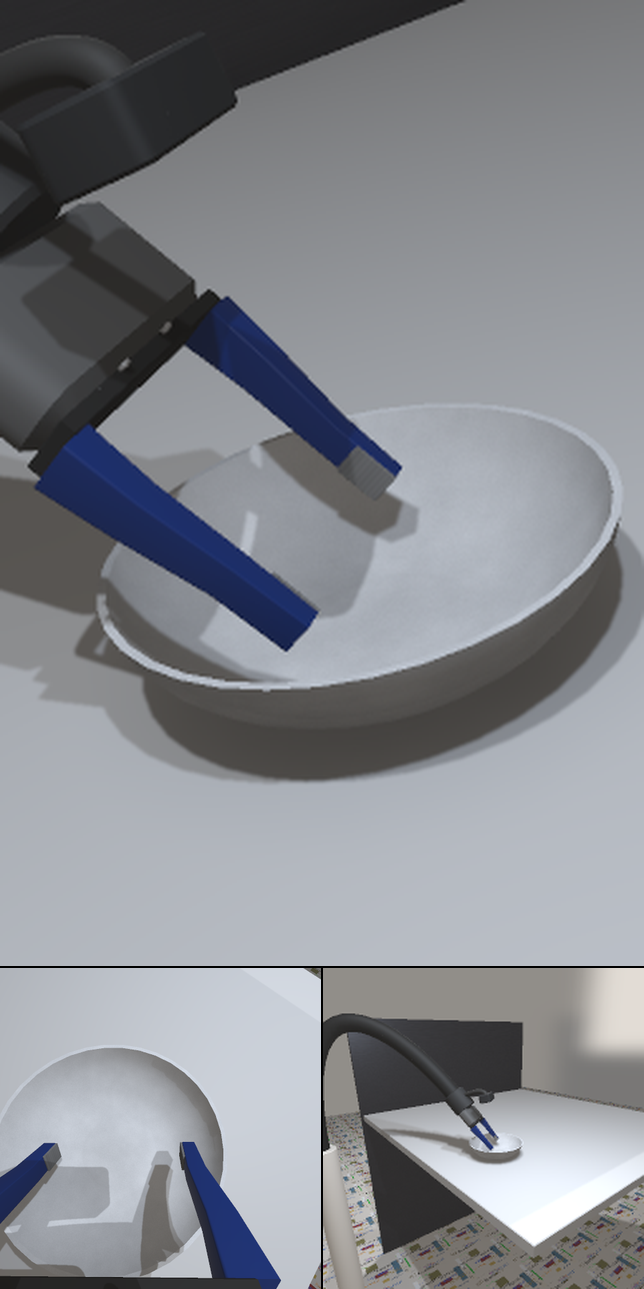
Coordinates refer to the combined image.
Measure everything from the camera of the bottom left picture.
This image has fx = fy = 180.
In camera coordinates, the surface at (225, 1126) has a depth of 7.5in.
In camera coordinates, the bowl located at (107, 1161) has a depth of 6.6in.
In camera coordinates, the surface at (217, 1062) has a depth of 8.2in.
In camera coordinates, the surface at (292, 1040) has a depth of 8.9in.
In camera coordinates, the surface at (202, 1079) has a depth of 7.9in.
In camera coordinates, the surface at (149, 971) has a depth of 9.1in.
